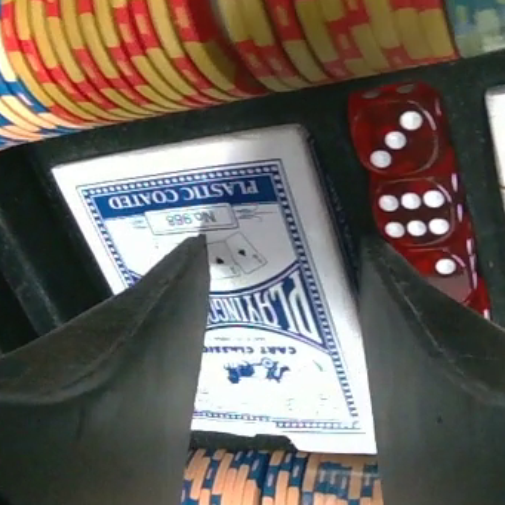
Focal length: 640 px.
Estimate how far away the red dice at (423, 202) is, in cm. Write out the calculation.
Real span: about 1.8 cm
Edge pixels: (375, 214), (462, 194)
Apparent span = sqrt((462 - 375)^2 + (214 - 194)^2) = 89 px
Distance = focal length * real span / apparent span = 640 * 1.8 / 89 = 12.9 cm
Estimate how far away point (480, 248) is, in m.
0.14
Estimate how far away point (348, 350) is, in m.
0.16
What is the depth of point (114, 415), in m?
0.07
